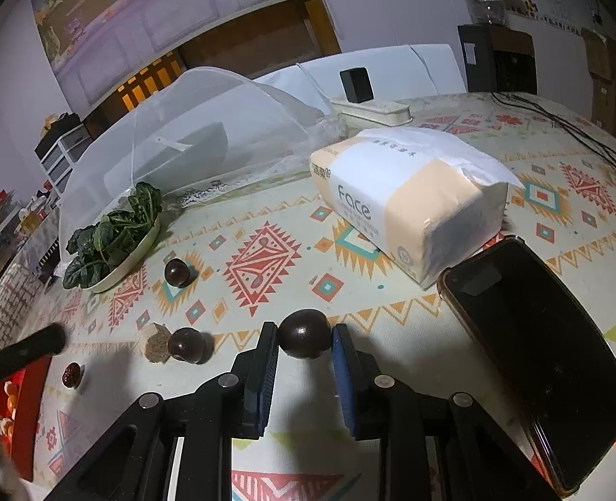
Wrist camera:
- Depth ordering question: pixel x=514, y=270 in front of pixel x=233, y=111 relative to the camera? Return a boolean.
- true
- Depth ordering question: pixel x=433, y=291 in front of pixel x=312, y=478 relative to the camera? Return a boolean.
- false
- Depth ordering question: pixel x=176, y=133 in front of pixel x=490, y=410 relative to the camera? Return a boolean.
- false
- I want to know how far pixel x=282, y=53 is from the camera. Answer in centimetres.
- 108.7 centimetres
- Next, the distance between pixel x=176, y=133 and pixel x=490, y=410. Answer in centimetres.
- 49.0 centimetres
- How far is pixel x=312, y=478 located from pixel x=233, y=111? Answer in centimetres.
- 39.1 centimetres
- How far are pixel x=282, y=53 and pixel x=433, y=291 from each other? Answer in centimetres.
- 142.2 centimetres
